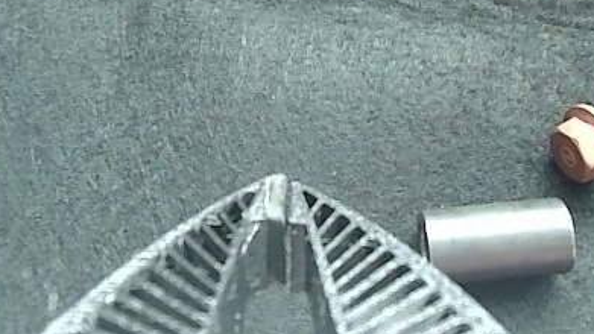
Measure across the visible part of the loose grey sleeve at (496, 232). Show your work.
True size ≈ 1.6 cm
Endpoints: (493, 204), (501, 279)
Size in the image = √((501 - 493)² + (279 - 204)²) = 75 px
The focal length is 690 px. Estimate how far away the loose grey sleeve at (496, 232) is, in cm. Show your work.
Depth = focal length × true size / size in the image = 690 × 1.6 / 75 = 14.7 cm
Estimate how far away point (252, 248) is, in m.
0.11
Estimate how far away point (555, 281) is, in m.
0.16
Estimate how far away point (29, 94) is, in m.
0.17
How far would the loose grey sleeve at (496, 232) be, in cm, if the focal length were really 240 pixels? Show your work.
Depth = focal length × true size / size in the image = 240 × 1.6 / 75 = 5.1 cm
